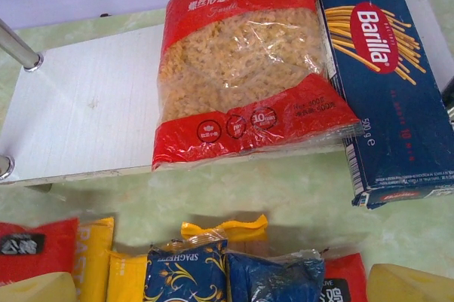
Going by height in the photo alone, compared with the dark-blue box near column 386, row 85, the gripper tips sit lower.
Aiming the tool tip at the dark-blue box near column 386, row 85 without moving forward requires 5.2 in right and 1.4 in up.
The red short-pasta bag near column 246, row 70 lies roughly 8.6 in from the fingertips.
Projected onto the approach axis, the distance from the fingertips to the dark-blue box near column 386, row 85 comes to 6.5 in.
